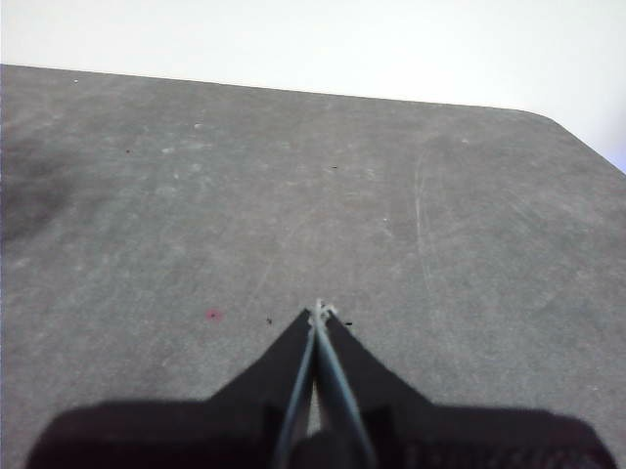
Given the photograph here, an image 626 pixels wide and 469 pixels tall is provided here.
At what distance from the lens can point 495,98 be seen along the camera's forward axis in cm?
73.8

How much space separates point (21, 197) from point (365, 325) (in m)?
0.313

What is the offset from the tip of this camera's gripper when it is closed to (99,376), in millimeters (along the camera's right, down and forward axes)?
(-121, 53, 109)

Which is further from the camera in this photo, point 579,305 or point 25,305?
point 579,305

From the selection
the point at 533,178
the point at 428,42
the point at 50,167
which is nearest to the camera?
the point at 50,167

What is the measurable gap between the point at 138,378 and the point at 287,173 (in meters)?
0.279

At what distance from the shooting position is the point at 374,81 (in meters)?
0.717

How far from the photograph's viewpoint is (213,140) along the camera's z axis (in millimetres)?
526

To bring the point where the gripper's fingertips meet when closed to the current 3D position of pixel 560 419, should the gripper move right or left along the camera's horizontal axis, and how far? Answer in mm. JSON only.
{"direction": "right", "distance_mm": 31}

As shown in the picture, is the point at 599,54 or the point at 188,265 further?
the point at 599,54

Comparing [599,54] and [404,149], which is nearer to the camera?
[404,149]

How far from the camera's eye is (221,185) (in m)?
0.437

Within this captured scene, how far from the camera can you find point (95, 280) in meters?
0.305

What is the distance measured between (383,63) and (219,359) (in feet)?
1.905

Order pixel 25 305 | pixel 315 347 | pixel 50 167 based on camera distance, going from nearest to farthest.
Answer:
pixel 315 347, pixel 25 305, pixel 50 167

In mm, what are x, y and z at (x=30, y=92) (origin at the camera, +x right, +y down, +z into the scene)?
(-393, -191, 600)

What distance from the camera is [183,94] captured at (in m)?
0.658

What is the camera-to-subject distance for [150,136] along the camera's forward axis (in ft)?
1.691

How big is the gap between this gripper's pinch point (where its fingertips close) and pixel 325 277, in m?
0.201

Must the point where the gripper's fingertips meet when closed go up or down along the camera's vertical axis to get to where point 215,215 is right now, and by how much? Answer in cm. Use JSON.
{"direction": "up", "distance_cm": 4.2}

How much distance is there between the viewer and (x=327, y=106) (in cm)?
67.8

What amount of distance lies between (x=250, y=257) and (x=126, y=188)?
15.6 centimetres

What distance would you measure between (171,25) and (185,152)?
291mm

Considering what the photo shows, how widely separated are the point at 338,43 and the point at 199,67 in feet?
0.731

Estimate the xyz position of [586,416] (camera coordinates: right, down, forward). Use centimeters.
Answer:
(15.2, 10.6, 25.3)

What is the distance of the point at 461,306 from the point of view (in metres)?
0.321

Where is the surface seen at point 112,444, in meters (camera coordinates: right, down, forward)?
(-0.024, 0.025, 0.052)
